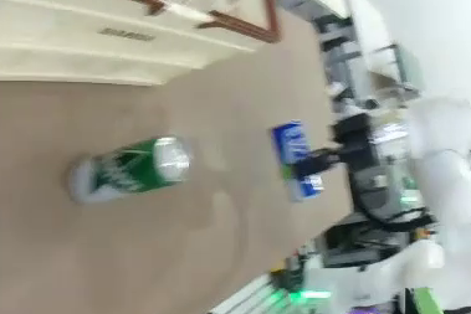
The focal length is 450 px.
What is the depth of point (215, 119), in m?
0.771
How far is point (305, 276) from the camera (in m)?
1.230
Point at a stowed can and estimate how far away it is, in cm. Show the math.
Pixel: (155, 163)
Endpoints: (124, 148), (135, 193)
Size in pixels = √((135 - 124)² + (193 - 148)²) = 46 px
Real size ≈ 4.6 cm
Depth = focal length × real size / size in pixels = 450 × 4.6 / 46 = 45.0 cm
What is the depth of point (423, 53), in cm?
444.7
